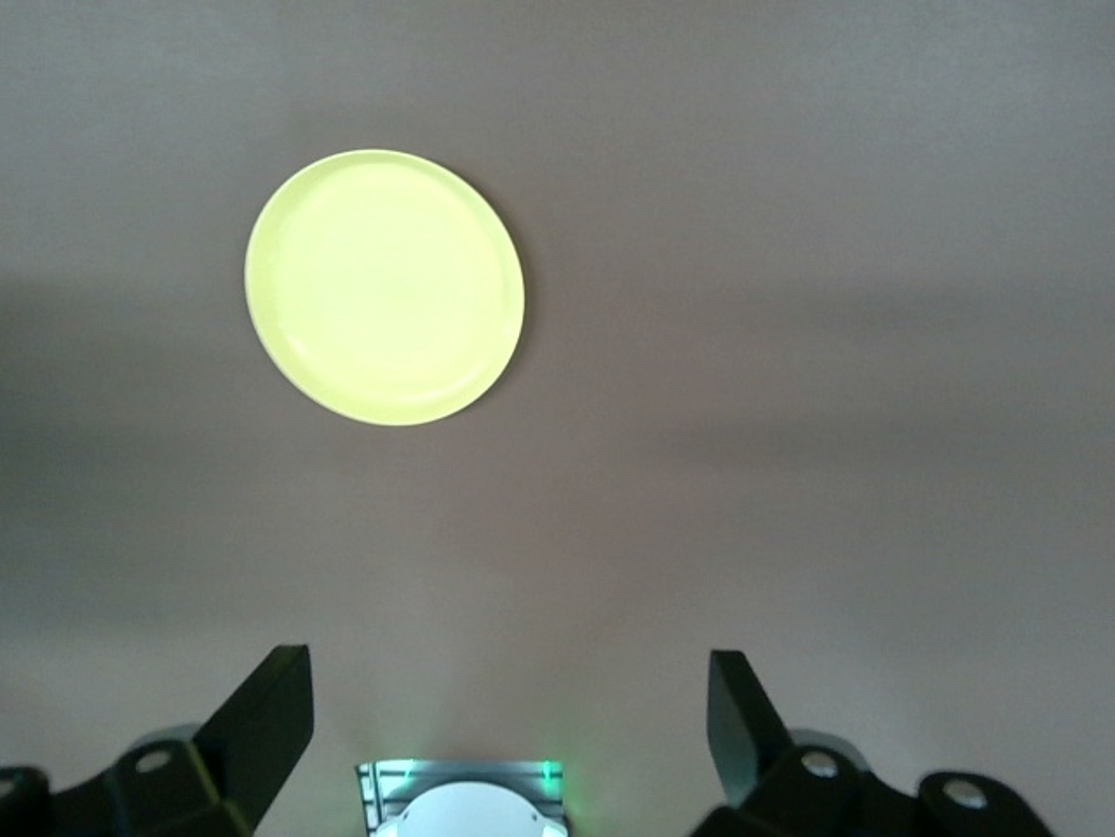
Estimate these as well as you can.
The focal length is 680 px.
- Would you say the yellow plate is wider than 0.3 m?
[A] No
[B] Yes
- A
